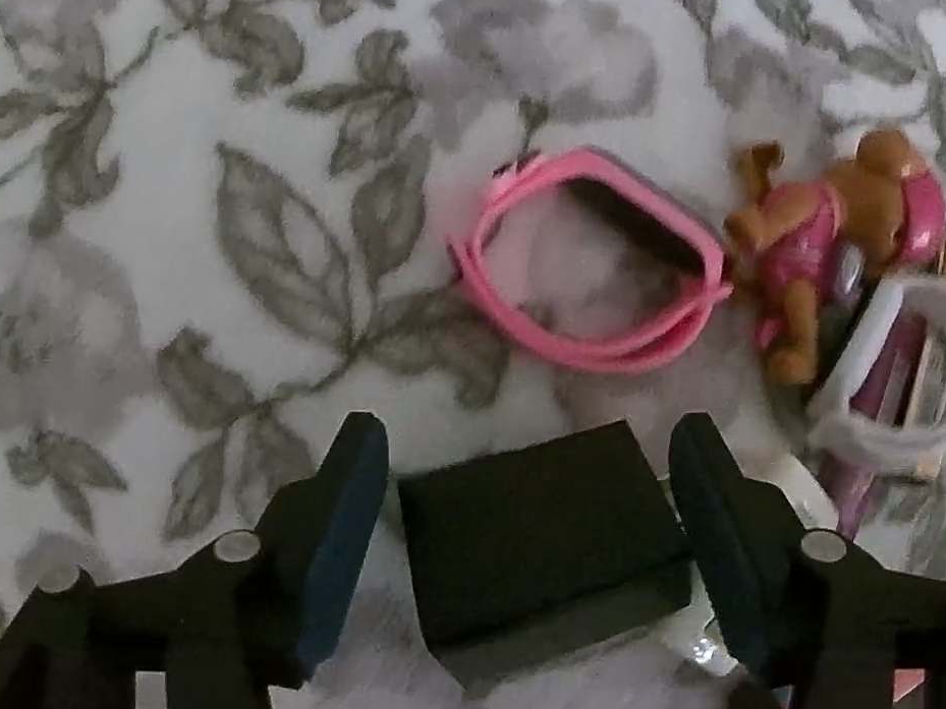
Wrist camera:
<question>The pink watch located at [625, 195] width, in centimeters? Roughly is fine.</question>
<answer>Around 6 centimeters across.</answer>
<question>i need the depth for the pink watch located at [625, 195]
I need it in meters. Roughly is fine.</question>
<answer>Roughly 0.15 meters.</answer>
